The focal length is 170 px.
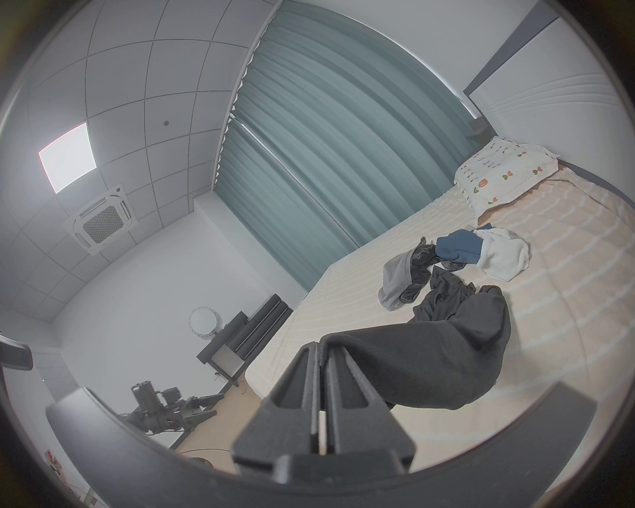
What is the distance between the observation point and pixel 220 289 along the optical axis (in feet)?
9.093

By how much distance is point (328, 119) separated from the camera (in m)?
1.373

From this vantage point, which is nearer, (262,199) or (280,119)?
(280,119)

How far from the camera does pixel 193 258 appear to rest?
8.901 feet

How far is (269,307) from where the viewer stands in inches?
111.69

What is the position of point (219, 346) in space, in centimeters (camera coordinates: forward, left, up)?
(214.3, 144.3, -136.0)

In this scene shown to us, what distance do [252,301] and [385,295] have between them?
2.891 m

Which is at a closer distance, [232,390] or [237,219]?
[232,390]

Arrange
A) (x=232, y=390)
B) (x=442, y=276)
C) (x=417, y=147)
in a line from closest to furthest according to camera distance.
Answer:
(x=442, y=276)
(x=417, y=147)
(x=232, y=390)

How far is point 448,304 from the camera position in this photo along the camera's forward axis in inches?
15.08

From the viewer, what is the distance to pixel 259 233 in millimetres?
3012

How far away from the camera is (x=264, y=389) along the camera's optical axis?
2.411 feet

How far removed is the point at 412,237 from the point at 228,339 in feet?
8.938

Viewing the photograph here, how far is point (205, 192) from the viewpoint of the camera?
114.25 inches

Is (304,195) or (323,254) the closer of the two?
(304,195)

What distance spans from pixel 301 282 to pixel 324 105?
2741mm

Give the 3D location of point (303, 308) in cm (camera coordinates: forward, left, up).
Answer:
(144.5, 11.8, -47.2)

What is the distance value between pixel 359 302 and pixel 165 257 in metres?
3.336

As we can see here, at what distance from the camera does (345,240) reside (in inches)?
82.85

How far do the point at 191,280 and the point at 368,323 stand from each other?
10.116 feet

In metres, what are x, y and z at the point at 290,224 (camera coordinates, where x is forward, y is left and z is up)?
(2.457, 0.381, 0.429)

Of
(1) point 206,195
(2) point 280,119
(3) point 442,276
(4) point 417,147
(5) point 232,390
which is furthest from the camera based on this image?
(1) point 206,195

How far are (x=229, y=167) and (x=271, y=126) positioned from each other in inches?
46.62
